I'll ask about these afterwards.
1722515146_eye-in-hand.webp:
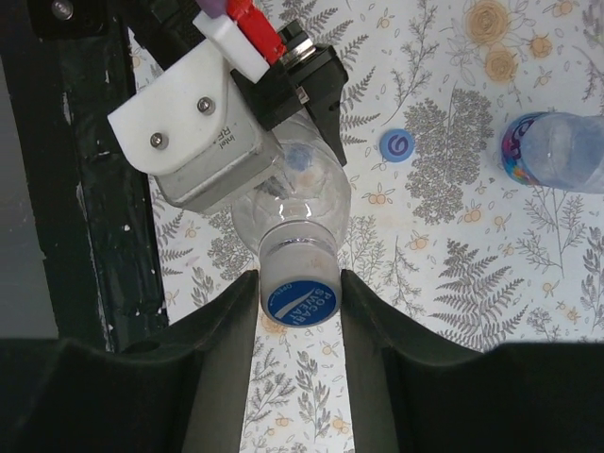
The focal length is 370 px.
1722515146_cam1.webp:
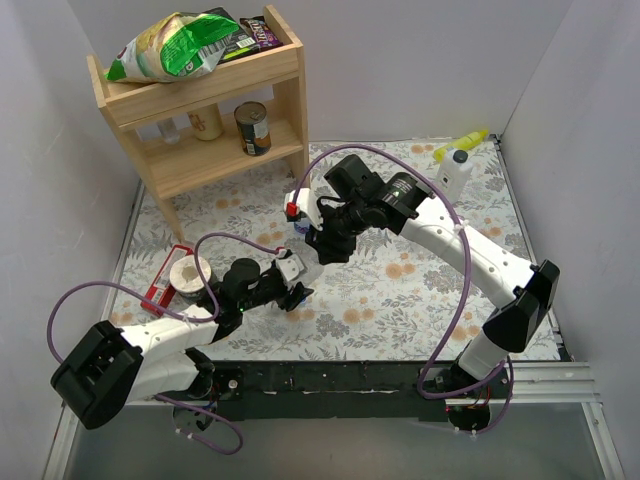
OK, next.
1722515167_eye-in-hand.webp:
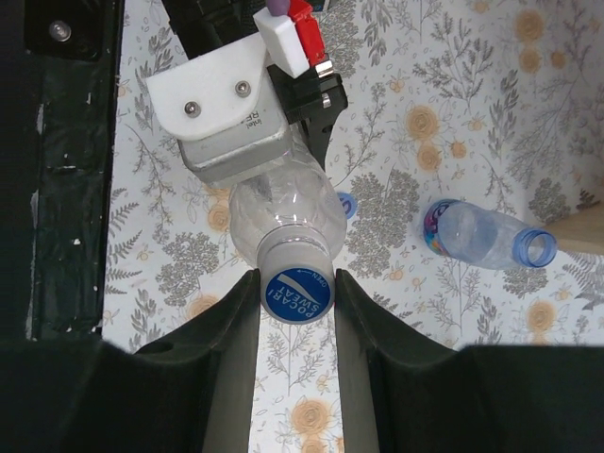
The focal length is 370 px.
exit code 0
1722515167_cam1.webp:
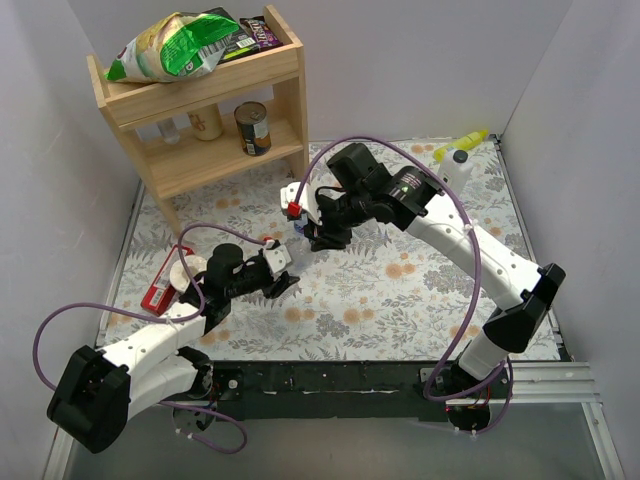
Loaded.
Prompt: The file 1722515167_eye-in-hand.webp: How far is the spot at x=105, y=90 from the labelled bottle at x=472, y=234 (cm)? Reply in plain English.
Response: Straight line: 39 centimeters.

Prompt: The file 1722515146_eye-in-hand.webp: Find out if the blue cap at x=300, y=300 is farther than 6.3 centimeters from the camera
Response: Yep.

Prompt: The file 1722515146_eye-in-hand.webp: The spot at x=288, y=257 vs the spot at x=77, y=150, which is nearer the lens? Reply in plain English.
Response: The spot at x=288, y=257 is closest.

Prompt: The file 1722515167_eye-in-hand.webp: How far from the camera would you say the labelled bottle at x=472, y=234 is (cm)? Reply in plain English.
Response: 33 centimeters.

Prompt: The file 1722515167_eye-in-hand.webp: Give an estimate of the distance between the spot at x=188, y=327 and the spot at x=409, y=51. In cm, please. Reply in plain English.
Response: Somewhere around 43 centimeters.

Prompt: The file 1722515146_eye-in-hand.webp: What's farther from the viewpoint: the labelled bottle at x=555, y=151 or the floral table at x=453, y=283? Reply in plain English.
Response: Probably the floral table.

